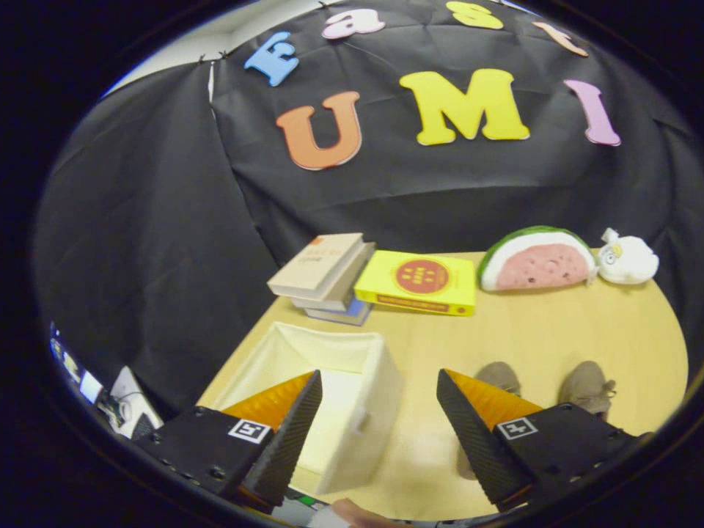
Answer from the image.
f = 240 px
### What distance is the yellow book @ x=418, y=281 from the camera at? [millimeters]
522 millimeters

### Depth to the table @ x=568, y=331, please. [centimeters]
29.8 centimeters

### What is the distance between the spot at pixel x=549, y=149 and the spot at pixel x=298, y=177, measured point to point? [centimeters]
91.1 centimeters

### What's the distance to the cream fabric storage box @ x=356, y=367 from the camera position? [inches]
14.8 inches

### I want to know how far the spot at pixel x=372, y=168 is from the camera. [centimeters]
74.1 centimeters

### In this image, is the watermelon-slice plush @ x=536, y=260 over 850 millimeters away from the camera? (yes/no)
no

